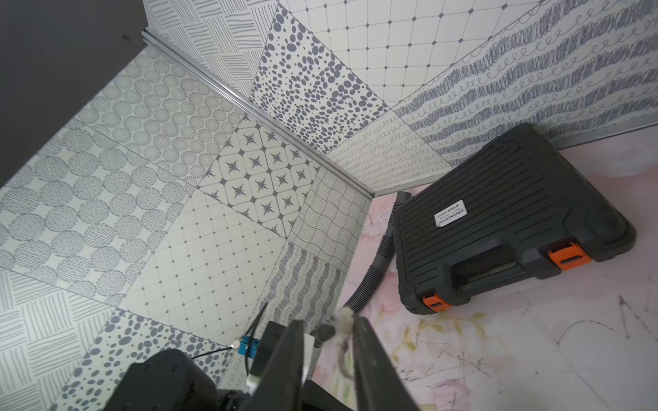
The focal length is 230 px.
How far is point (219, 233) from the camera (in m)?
0.746
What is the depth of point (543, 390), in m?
0.332
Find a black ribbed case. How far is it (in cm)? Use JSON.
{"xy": [498, 221], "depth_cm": 42.1}
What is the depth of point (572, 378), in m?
0.315
